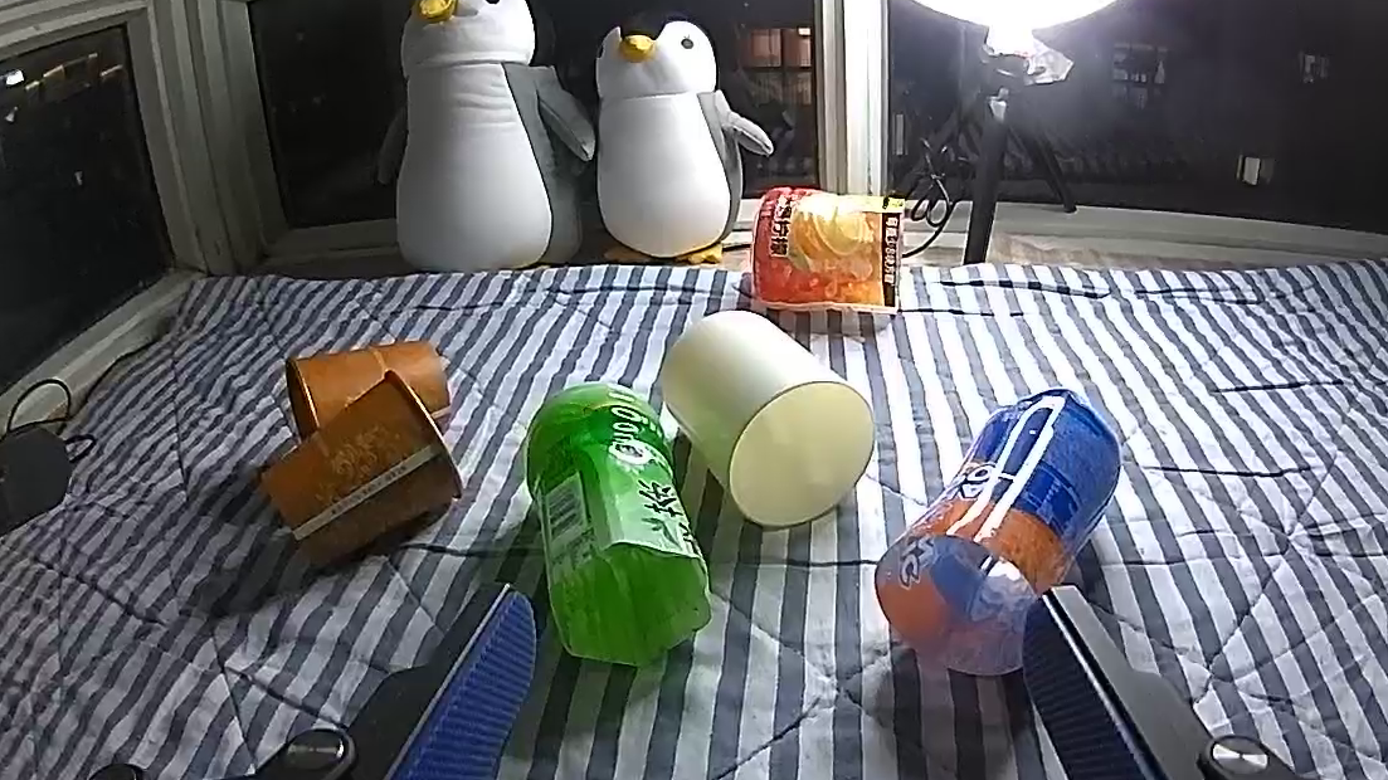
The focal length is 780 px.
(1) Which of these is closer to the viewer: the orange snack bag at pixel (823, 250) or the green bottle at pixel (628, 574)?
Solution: That would be the green bottle.
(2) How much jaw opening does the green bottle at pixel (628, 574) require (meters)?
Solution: Just about 0.055 m.
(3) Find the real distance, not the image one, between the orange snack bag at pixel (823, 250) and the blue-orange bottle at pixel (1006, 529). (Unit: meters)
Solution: I'd say 0.286 m.
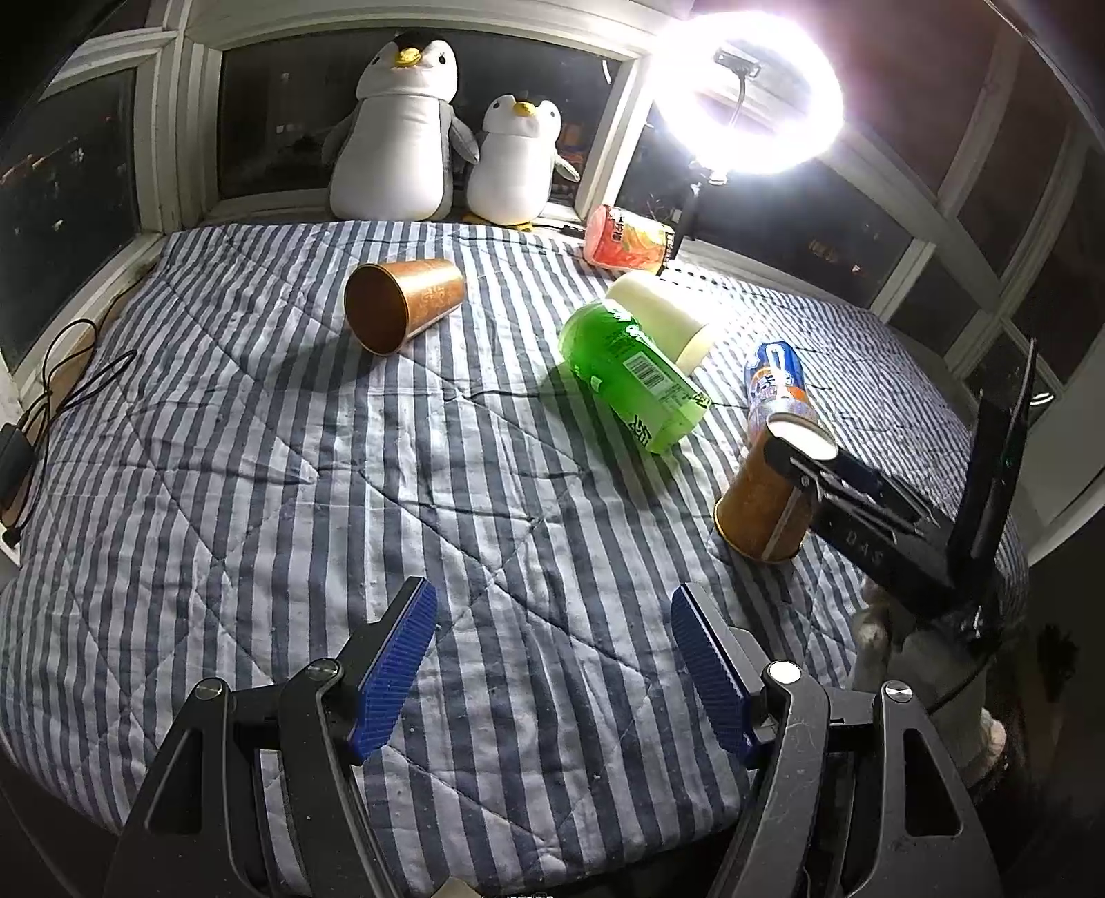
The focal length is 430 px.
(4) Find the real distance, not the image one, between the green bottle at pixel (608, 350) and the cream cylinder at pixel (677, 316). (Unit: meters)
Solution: I'd say 0.090 m.
